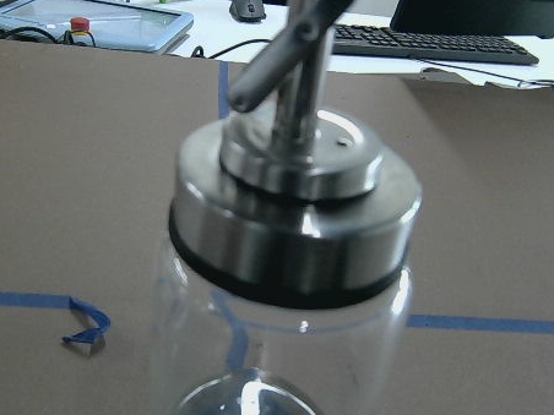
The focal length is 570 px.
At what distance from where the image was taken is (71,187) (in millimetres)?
392

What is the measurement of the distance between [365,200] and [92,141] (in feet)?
1.250

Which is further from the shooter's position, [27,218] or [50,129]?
[50,129]

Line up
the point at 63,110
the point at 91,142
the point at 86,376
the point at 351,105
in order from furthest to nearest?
1. the point at 351,105
2. the point at 63,110
3. the point at 91,142
4. the point at 86,376

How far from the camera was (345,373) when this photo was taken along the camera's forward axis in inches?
5.08

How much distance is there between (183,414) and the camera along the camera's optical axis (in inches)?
5.63

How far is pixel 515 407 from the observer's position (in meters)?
0.292

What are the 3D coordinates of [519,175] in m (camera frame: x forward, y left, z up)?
(0.510, -0.211, 0.028)

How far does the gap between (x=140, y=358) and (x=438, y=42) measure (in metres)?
1.019

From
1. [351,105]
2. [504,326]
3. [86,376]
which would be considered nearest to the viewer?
[86,376]

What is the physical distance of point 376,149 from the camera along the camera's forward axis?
0.118 m

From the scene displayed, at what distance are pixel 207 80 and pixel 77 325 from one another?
364 mm

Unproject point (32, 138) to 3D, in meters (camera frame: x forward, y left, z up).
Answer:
(0.439, 0.194, 0.055)

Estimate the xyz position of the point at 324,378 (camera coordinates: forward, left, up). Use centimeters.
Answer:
(12.8, -1.0, -3.8)

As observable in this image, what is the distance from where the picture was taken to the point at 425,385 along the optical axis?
0.294 m

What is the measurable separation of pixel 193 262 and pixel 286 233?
0.90 inches

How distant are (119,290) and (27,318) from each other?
50 mm

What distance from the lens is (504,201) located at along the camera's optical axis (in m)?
0.468

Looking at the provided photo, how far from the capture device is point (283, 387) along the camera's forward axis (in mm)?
128

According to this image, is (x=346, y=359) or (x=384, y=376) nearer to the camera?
(x=346, y=359)

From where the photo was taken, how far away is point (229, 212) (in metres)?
0.104

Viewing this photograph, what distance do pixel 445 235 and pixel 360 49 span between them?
715mm

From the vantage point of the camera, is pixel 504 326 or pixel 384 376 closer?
pixel 384 376
